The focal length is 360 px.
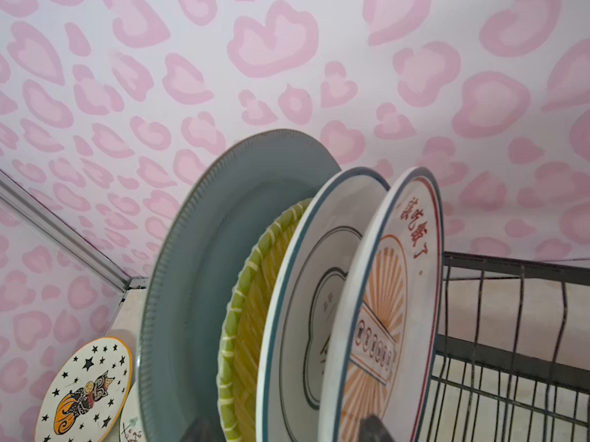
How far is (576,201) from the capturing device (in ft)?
1.439

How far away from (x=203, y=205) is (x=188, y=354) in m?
0.069

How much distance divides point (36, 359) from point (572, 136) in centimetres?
93.2

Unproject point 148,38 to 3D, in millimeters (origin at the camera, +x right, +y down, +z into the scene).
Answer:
(-166, -192, 405)

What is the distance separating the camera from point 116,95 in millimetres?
471

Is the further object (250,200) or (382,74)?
(382,74)

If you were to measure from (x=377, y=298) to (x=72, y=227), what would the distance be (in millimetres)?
756

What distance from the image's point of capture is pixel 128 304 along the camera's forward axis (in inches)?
31.21

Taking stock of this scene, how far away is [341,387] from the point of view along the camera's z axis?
0.427 ft

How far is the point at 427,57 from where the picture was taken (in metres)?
0.358

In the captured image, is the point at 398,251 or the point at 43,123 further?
the point at 43,123

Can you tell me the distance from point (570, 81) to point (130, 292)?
0.835 meters

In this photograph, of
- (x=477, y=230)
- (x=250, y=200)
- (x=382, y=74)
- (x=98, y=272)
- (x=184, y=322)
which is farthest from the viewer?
(x=98, y=272)

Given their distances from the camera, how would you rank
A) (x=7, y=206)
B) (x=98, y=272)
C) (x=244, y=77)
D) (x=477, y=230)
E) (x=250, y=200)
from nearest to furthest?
(x=250, y=200), (x=244, y=77), (x=477, y=230), (x=7, y=206), (x=98, y=272)

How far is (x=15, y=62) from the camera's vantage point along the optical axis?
463 mm

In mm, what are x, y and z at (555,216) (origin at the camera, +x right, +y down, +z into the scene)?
(321, -5, 461)

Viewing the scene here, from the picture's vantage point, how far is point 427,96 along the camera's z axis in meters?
0.386

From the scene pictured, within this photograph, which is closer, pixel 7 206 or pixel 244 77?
pixel 244 77

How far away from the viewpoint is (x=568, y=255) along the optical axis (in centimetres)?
50.3

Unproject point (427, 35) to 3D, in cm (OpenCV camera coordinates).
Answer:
(12.2, -16.0, 34.5)

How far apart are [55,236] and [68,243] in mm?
30

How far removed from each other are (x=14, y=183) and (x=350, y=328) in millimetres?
774

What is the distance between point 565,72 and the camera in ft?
1.121
